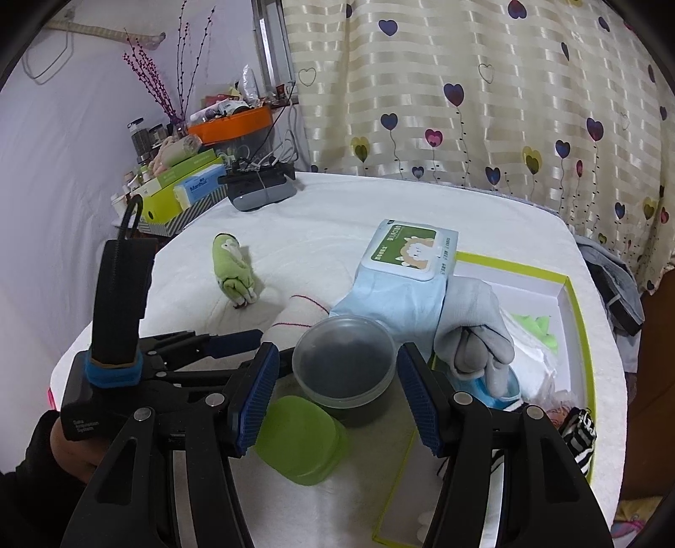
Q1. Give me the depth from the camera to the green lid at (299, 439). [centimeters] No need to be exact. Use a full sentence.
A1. Looking through the camera, the green lid at (299, 439) is about 13 centimeters away.

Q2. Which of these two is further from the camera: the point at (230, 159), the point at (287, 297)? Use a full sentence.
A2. Out of the point at (230, 159) and the point at (287, 297), the one further from the camera is the point at (230, 159).

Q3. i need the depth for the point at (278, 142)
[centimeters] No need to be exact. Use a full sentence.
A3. The z-distance from the camera to the point at (278, 142) is 80 centimeters.

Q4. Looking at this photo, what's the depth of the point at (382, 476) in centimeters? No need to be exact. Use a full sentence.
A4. The camera sees the point at (382, 476) at a depth of 15 centimeters.

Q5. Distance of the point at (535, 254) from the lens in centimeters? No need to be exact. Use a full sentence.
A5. The point at (535, 254) has a depth from the camera of 29 centimeters.

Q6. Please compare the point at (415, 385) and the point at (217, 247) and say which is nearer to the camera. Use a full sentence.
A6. In the comparison between the point at (415, 385) and the point at (217, 247), the closer to the camera is the point at (415, 385).

